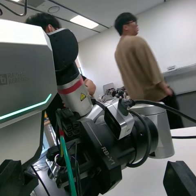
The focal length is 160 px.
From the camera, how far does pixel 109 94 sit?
3465 mm

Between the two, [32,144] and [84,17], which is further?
[84,17]

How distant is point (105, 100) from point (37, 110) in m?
2.955

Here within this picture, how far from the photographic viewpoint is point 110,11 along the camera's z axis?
4007 millimetres

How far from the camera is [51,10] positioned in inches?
123.42

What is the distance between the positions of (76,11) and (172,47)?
106.04 inches

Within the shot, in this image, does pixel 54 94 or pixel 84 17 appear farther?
pixel 84 17

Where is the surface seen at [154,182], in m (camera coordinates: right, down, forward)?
(0.221, 0.328, 0.641)

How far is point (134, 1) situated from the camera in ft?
12.501

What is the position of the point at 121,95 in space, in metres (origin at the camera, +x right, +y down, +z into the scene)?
(0.448, -0.054, 3.084)

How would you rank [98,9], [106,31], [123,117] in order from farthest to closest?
[106,31], [98,9], [123,117]

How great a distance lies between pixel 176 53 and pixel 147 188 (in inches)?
172.54

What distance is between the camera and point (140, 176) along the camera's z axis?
27.79 inches

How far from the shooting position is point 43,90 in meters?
0.294

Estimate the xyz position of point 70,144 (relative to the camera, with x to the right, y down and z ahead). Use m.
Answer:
(-0.043, 0.072, 0.252)

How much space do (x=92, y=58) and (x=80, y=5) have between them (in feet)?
7.504

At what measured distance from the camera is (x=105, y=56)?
526.1 centimetres

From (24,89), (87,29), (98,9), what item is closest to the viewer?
(24,89)

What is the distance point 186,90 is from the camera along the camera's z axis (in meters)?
4.273

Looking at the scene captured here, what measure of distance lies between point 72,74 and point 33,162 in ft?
0.828

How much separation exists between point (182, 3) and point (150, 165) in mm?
4682

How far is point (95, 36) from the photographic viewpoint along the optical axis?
17.486ft
